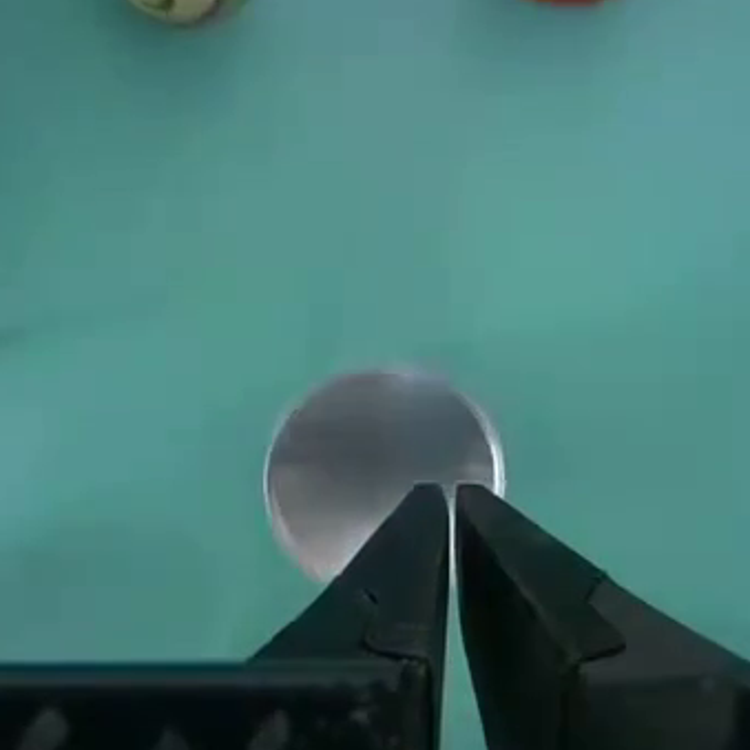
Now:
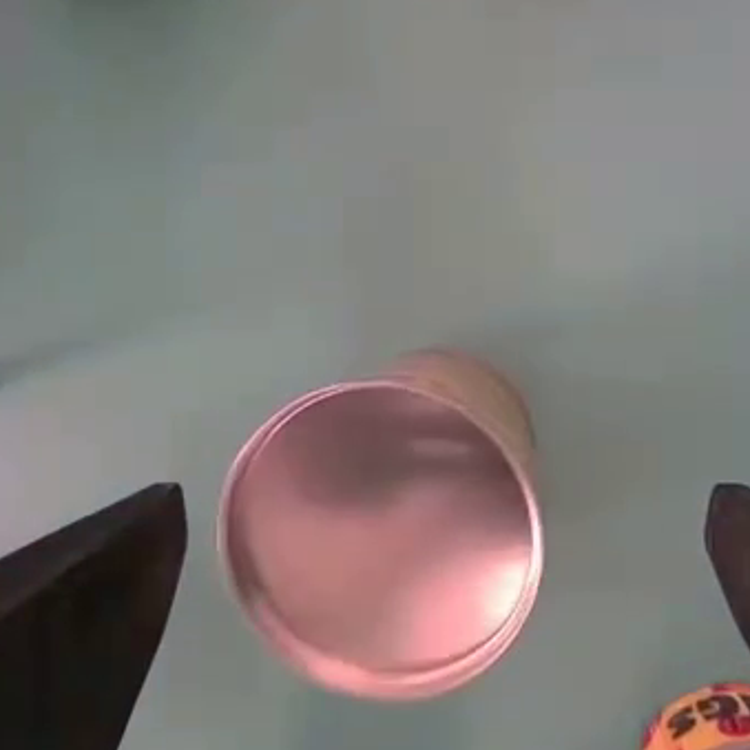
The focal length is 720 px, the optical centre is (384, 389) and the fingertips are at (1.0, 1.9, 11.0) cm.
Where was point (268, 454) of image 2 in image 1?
[296, 430]
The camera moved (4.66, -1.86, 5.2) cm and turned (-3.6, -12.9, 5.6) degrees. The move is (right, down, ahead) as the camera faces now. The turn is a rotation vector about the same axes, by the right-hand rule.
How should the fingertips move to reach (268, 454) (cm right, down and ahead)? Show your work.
In image 1: (296, 430)
Lens distortion: small
With the camera's turn undone = (296, 430) rotated by (3.6, 12.9, -5.6) degrees = (461, 385)
Shift in x = 461 − 268 = 193 px
Pixels from centre = 461 − 384 = 77 px
Depth = (focal length × move right − pixels from centre × move ahead) / shift = (720 × 4.66 − 77 × 5.2) / 193 = (3355.2 − 400.4) / 193 = 2954.8 / 193 = 15.3 cm
Right of the camera = (x − centre x) × depth / focal length = (268 − 384) × 15.3 / 720 = -2.5 cm
Down from the camera = (y − centre y) × depth / focal length = (454 − 389) × 15.3 / 720 = 1.4 cm
Offset = (right, down, depth) − fingertips = (-2.5, 1.4, 15.3) − (1.0, 1.9, 11.0) = (-3.5, -0.5, 4.3) cm
Between the fingers? no
